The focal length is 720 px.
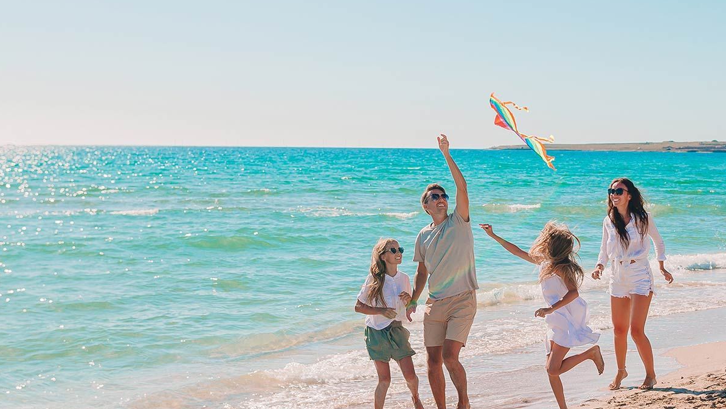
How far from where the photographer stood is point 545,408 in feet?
20.1

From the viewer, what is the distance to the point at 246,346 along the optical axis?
8.96 metres

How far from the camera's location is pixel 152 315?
10.4 metres

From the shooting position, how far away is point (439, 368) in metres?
5.75

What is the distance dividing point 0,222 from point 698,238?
21.3m

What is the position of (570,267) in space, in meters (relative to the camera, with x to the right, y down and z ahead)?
(1.52, 0.46, 5.40)

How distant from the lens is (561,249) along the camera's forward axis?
212 inches

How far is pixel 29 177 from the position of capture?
171 ft

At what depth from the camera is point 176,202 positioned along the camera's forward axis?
98.9 ft

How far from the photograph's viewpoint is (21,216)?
25089 mm

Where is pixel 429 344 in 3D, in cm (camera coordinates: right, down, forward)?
(52, 109, 569)

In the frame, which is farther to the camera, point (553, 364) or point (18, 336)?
point (18, 336)

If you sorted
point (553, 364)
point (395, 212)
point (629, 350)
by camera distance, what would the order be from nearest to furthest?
point (553, 364) → point (629, 350) → point (395, 212)

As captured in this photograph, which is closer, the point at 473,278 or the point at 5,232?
the point at 473,278

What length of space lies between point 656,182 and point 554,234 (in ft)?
157

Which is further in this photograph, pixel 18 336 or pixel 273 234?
pixel 273 234

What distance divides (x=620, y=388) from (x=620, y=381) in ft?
0.26

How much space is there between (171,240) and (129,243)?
102 centimetres

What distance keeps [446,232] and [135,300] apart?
7.39 metres

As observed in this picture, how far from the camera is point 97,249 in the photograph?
16784 mm

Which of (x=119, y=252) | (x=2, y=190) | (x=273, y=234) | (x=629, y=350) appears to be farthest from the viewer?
(x=2, y=190)

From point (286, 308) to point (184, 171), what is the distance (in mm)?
48080

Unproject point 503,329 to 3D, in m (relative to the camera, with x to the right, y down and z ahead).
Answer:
(1.86, 1.65, 9.66)
